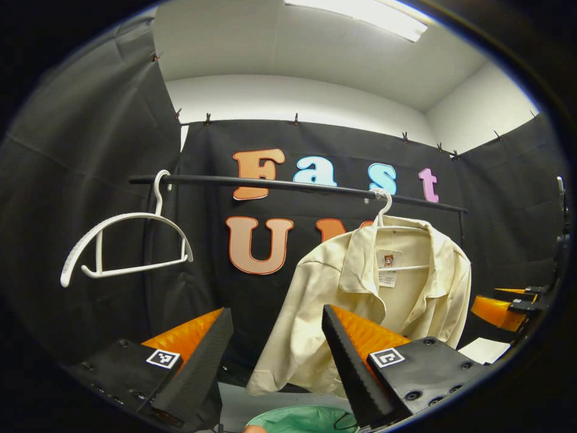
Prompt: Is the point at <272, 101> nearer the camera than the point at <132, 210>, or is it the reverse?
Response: the point at <132, 210>

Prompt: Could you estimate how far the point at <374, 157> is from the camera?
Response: about 105.0 centimetres

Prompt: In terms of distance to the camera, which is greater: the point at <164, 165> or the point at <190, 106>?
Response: the point at <190, 106>

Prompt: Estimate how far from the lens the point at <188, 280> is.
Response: about 82.1 centimetres

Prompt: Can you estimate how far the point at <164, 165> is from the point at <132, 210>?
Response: about 34.0 centimetres

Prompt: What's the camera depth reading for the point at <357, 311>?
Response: about 34.2 centimetres

